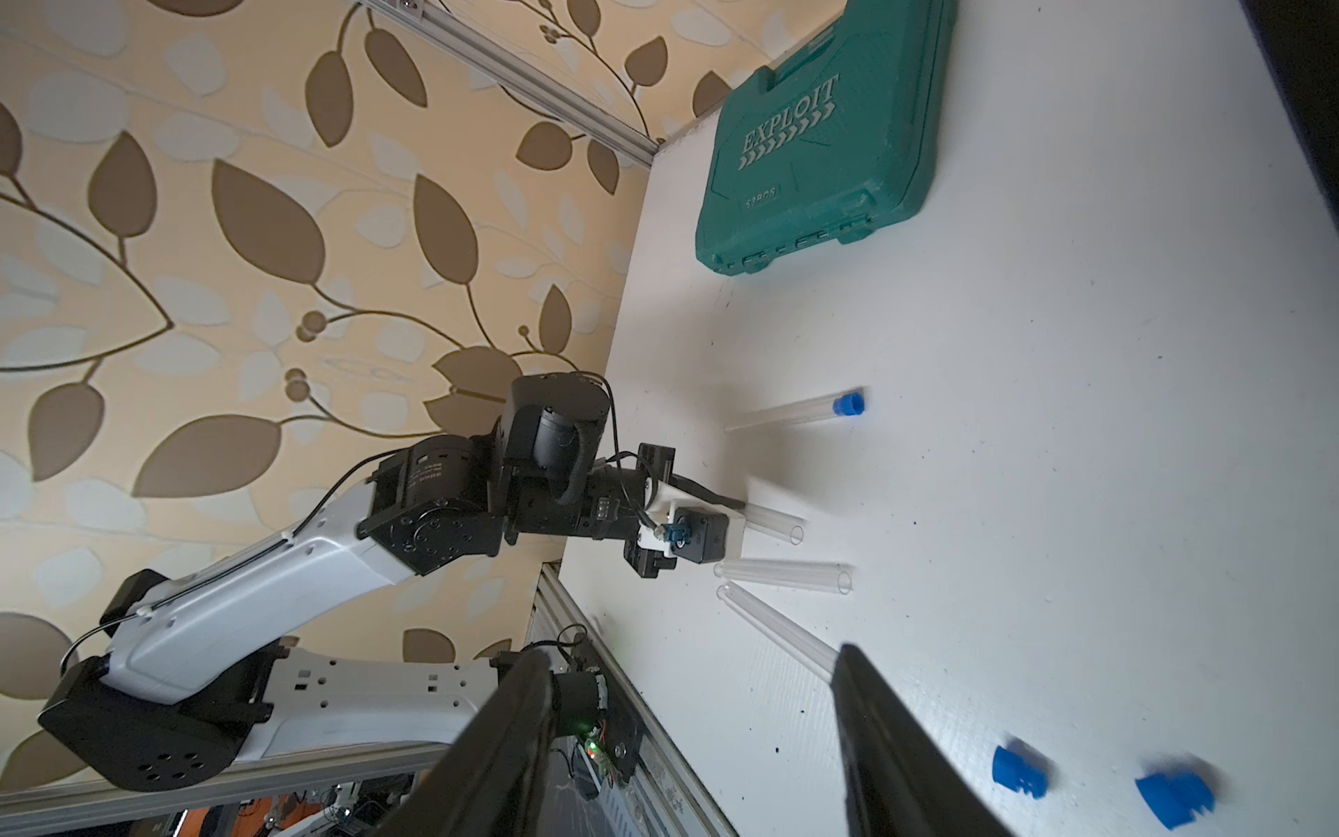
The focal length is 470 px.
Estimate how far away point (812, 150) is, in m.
0.381
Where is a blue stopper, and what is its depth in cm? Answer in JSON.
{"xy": [1178, 797], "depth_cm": 19.1}
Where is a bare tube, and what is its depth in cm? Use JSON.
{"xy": [820, 577], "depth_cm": 35.9}
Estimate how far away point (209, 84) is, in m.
0.561
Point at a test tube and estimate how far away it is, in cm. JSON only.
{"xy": [844, 402], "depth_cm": 36.0}
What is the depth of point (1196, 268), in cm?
22.3
